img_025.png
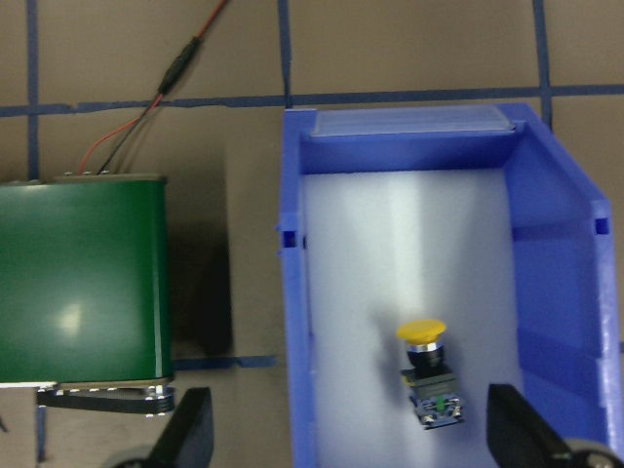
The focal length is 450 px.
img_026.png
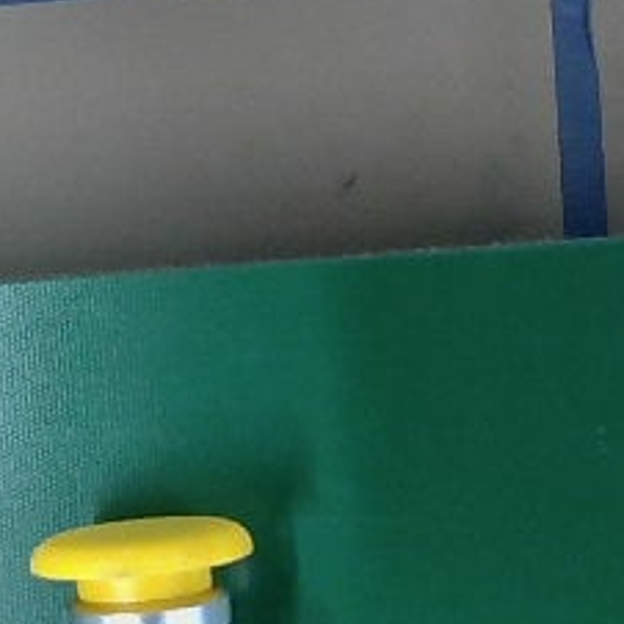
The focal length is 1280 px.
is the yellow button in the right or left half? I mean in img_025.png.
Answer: right
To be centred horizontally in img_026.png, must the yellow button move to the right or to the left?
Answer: right
